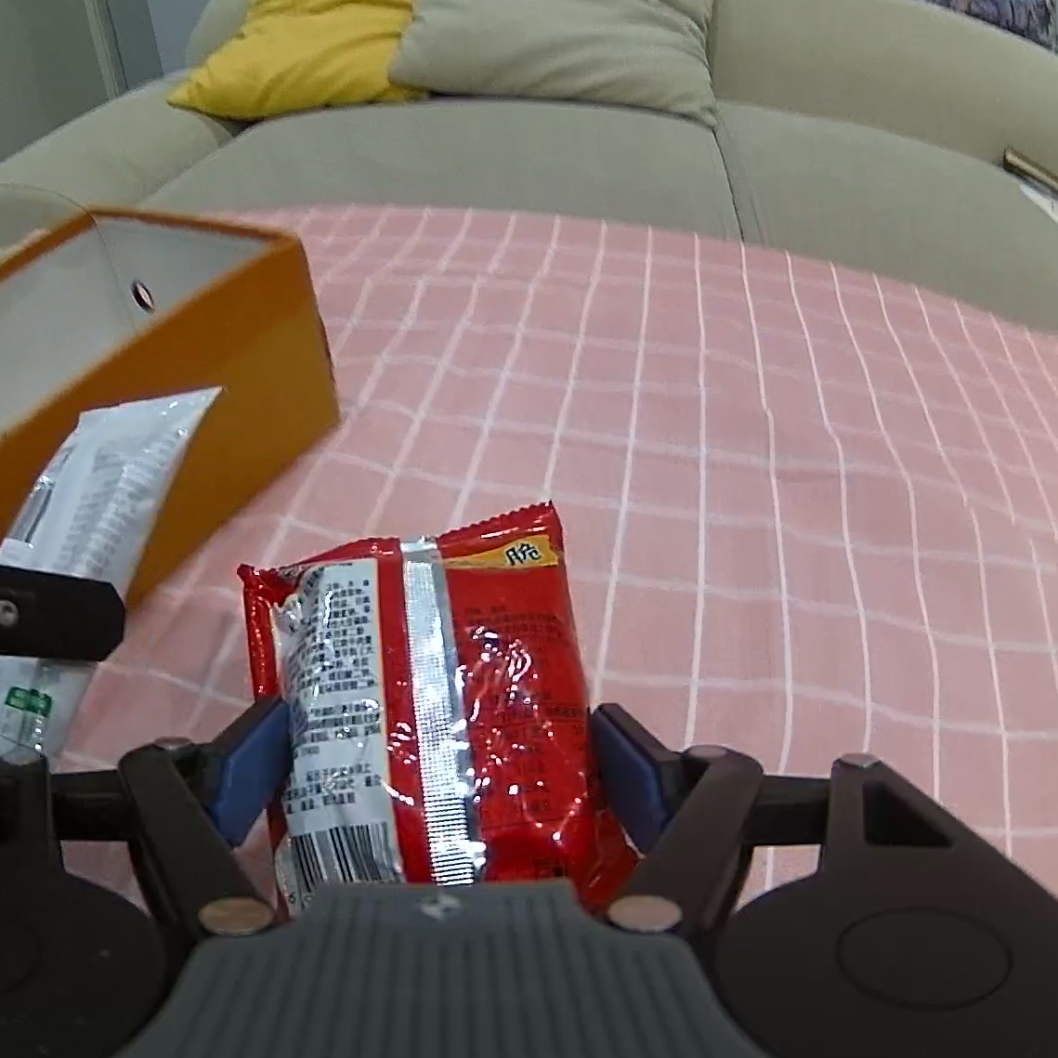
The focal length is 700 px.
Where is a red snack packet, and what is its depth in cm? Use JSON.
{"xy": [424, 664], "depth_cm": 13.3}
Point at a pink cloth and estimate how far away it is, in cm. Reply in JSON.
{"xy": [857, 514], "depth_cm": 30.3}
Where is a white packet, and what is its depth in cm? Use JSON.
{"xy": [88, 514], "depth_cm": 16.1}
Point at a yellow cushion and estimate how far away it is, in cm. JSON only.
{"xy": [331, 10], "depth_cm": 83.2}
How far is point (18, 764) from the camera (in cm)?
7.9
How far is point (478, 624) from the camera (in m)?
0.139
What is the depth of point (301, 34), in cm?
82.5
